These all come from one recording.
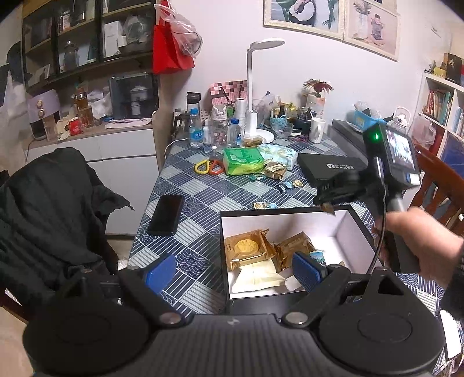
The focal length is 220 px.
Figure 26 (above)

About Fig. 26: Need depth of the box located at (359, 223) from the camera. about 0.430m
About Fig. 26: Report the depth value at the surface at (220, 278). about 0.444m
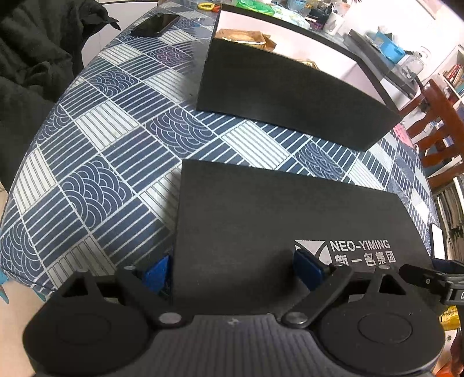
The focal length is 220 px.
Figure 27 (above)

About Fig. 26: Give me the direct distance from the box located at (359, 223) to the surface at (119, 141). about 1.030m
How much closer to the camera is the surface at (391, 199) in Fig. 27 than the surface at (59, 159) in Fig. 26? 0.189m
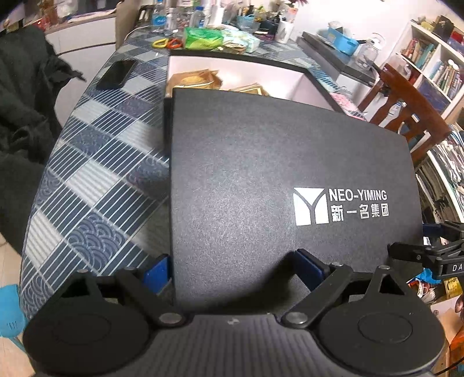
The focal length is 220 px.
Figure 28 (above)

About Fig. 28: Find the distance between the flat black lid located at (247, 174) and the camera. about 0.152m
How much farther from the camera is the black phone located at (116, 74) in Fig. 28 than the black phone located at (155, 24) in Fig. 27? 0.074m
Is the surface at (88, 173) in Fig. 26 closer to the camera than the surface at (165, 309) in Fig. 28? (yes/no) no
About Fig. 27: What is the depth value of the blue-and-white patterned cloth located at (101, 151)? about 0.219m
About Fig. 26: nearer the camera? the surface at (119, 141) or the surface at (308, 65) the surface at (119, 141)
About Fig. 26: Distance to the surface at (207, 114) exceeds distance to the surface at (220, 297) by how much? about 0.826m
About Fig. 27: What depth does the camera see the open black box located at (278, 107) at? about 0.271m
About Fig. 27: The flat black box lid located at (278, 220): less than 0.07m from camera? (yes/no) no
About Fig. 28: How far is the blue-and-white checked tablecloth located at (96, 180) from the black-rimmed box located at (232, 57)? about 0.351m
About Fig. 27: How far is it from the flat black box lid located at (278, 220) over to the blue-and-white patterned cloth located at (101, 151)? about 0.212m
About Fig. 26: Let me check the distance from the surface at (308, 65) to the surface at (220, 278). about 1.276m
